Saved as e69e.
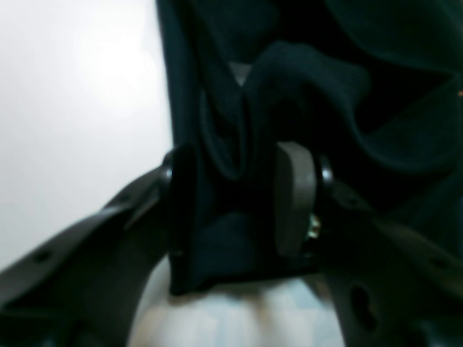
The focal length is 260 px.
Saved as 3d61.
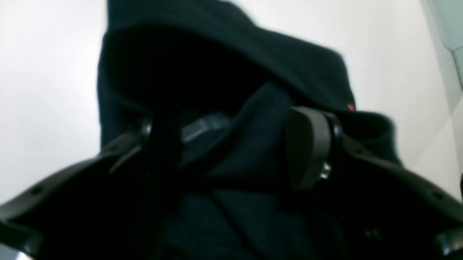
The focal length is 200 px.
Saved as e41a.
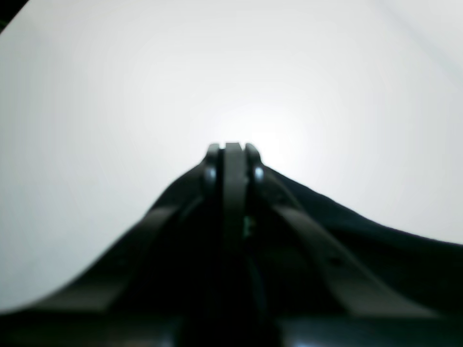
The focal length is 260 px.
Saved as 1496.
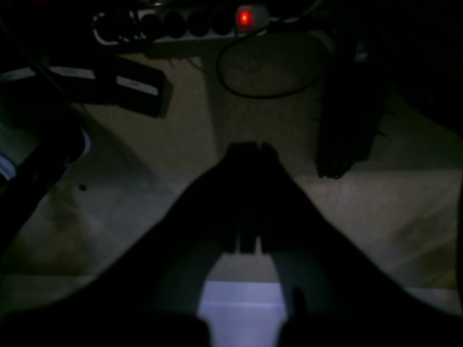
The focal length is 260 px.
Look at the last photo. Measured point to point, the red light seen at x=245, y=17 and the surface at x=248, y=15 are 0.8 cm apart.
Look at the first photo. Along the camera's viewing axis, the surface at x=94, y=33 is 14.9 cm out.
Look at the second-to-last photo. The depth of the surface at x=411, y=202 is 19.0 cm.
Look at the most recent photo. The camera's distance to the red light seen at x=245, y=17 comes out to 43.6 cm.
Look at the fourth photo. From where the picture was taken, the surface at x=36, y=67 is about 57.6 cm away.
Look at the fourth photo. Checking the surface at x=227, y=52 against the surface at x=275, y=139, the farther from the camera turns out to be the surface at x=275, y=139.
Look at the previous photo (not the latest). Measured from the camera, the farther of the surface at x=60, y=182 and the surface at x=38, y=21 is the surface at x=38, y=21.
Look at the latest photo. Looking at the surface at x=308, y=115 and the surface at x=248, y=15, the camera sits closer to the surface at x=248, y=15.
